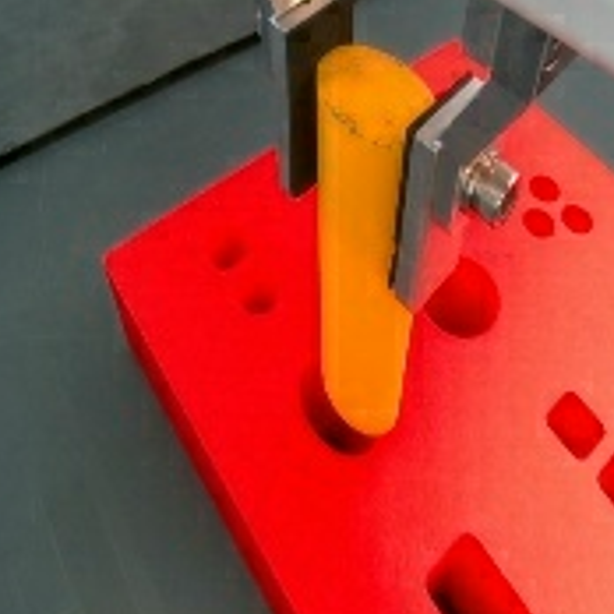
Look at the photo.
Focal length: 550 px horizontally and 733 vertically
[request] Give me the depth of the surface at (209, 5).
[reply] Estimated at 39.2 centimeters.
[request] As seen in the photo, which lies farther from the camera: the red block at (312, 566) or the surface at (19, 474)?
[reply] Probably the surface at (19, 474).
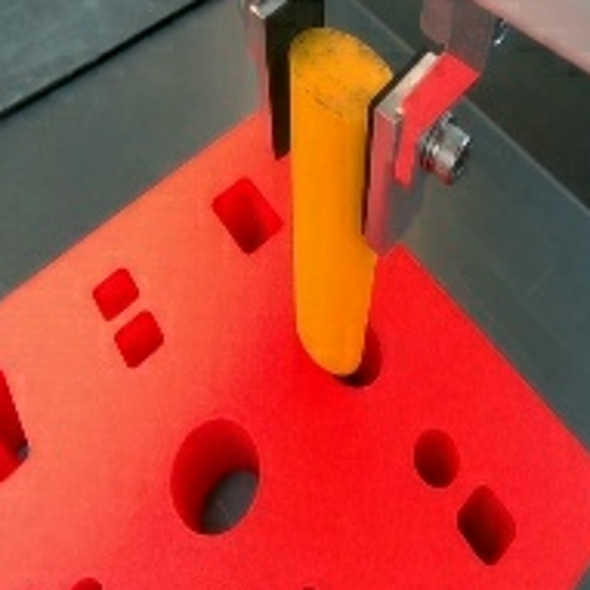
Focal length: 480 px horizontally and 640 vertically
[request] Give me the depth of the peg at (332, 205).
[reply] Estimated at 14.0 centimeters.
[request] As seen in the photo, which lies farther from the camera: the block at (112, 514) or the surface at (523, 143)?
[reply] Probably the surface at (523, 143).
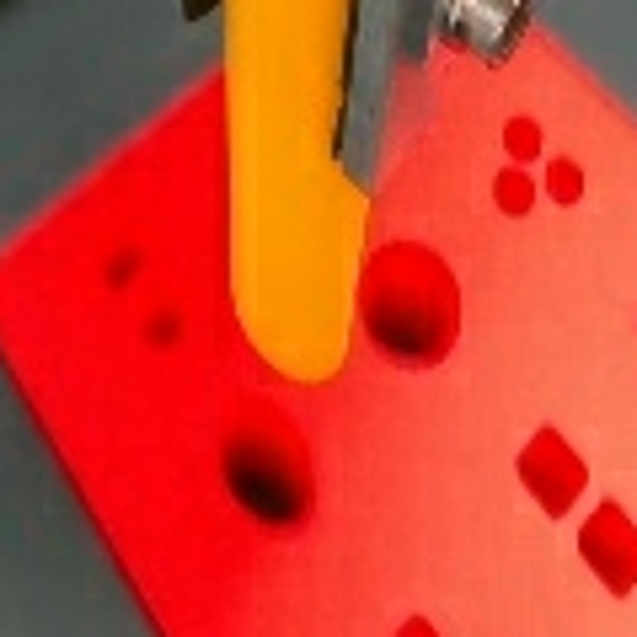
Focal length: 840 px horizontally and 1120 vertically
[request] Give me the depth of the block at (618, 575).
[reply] Estimated at 28.8 centimeters.
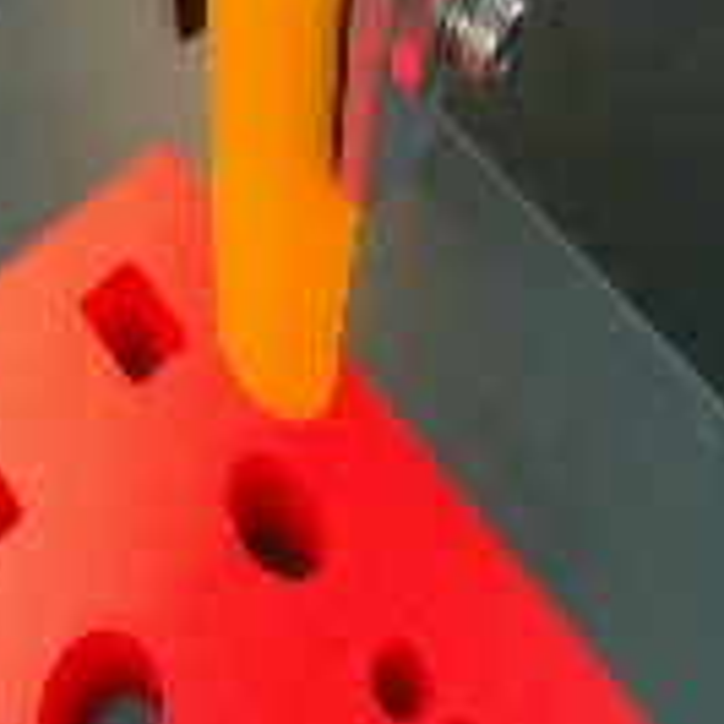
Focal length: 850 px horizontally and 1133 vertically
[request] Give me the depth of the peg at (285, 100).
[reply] Estimated at 14.1 centimeters.
